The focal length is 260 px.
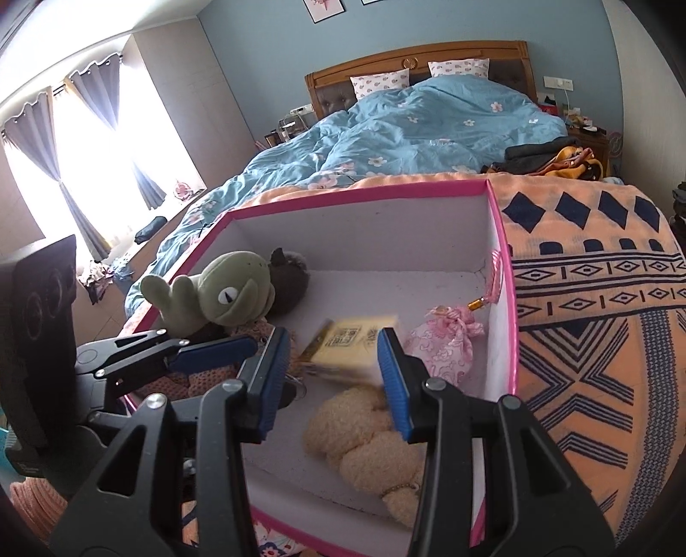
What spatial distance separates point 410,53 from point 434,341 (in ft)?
6.55

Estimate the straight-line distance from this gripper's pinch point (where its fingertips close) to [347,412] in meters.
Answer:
0.07

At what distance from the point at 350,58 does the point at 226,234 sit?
2.08 meters

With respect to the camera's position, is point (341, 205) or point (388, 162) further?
point (388, 162)

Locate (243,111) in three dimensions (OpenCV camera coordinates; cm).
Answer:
(-97.1, -171.0, 238.5)

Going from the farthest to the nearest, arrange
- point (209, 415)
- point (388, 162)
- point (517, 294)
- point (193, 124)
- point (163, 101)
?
point (193, 124)
point (163, 101)
point (388, 162)
point (517, 294)
point (209, 415)

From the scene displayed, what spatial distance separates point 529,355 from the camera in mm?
161

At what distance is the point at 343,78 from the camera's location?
1677 millimetres

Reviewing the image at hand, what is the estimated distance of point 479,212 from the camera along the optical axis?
0.604 feet

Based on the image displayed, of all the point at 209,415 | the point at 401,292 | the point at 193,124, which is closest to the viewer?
the point at 209,415

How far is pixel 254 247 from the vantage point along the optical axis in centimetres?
33.5

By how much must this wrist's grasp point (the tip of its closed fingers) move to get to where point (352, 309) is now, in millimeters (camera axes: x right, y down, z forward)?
(19, 4, 136)

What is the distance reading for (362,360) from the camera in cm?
17.4

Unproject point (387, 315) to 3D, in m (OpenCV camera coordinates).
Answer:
(0.051, 0.044, 0.243)

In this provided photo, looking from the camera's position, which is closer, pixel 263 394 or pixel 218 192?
pixel 263 394

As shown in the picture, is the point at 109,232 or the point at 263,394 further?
the point at 109,232

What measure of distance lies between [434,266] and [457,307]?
0.07m

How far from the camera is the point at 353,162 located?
2.363ft

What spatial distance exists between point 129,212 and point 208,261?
92.91 inches

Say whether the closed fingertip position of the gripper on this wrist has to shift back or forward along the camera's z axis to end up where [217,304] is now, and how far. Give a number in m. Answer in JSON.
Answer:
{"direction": "forward", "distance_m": 0.056}

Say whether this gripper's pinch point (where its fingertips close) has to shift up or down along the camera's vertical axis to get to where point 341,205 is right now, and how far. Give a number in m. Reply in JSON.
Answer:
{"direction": "up", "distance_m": 0.095}

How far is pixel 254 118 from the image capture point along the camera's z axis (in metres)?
2.40

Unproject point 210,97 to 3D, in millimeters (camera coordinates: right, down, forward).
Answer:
(-1230, -1729, 2030)

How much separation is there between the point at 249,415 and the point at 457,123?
4.385ft

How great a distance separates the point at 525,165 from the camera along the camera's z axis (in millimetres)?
468

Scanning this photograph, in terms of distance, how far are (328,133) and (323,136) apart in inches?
1.61

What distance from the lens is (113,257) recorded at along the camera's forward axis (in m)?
1.70
